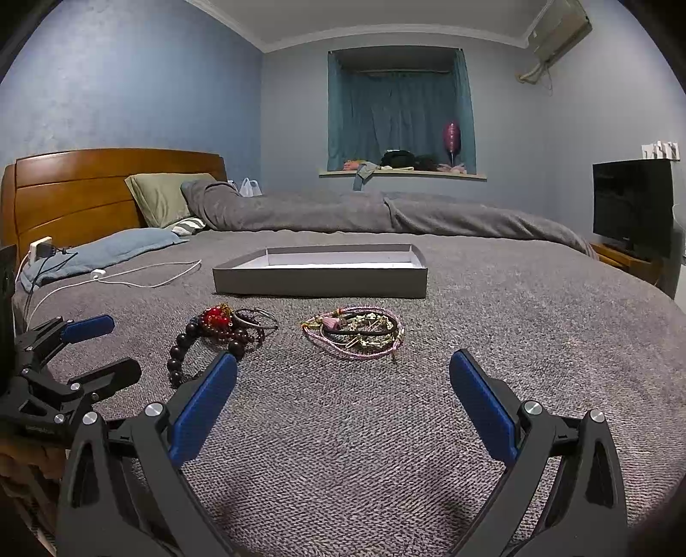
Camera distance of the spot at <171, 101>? Roughly 125.4 cm
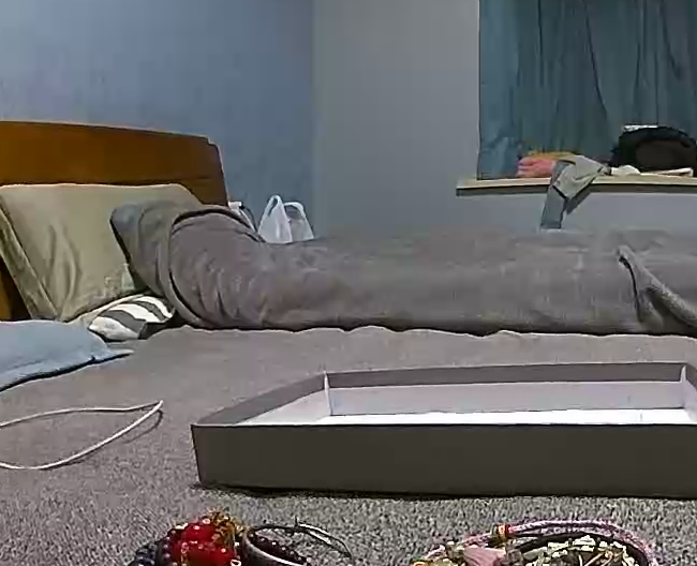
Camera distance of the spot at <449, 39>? Roughly 263.1 cm
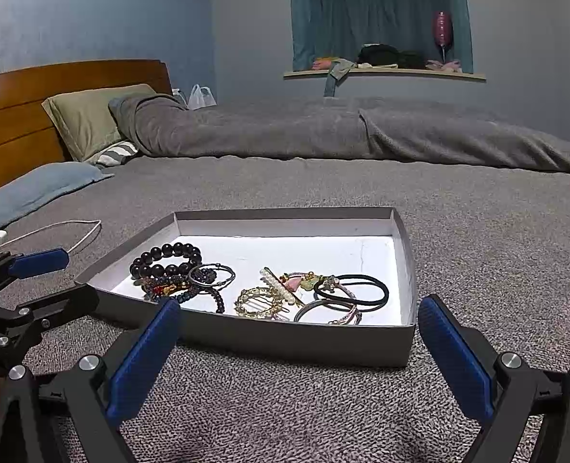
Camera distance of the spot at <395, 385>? Roughly 14.7 cm
